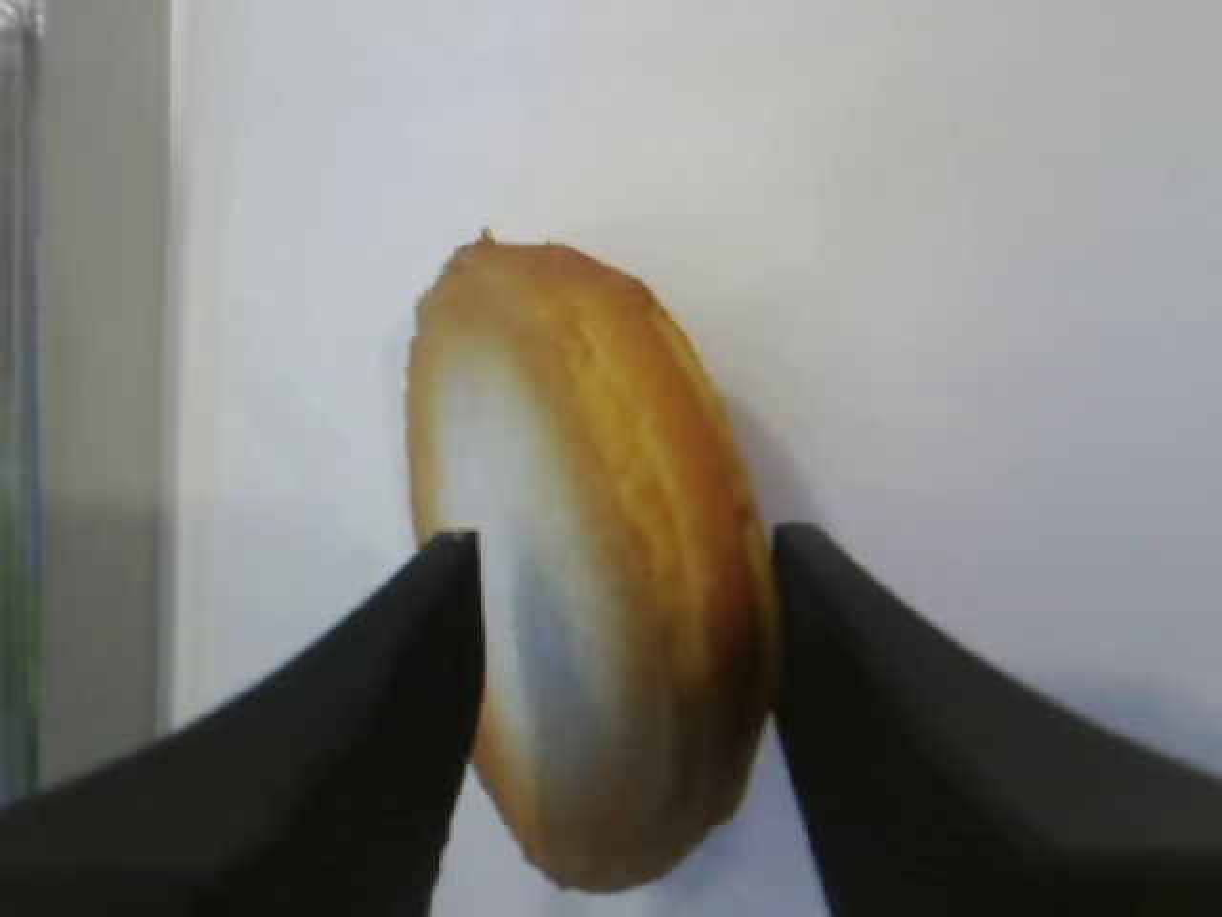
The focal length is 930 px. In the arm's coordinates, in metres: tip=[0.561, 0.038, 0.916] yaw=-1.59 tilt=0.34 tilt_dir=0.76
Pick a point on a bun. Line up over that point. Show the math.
Bun: pixel (569, 438)
Spot straight below the gripper: (624, 625)
Gap right in the image ≈ -0.008 m
Gap up in the image ≈ 0.024 m
Image right, in the arm's axes = (cos(yaw), sin(yaw)) = (cos(-1.59), sin(-1.59)) = (-0.019, -1.000)
Image up, in the arm's axes = (-sin(yaw), cos(yaw)) = (1.000, -0.019)
Move = gap right * image right + gap up * image up = -0.008 * (-0.019, -1.000) + 0.024 * (1.000, -0.019) = (0.024, 0.008) m
New position = tip + move = (0.561, 0.038) + (0.024, 0.008) = (0.585, 0.046) m
Length of the move = sqrt(0.024^2 + 0.008^2) = 0.025 m
Lined up before moving (within 0.02 m)? 0.025 >= 0.02, so no
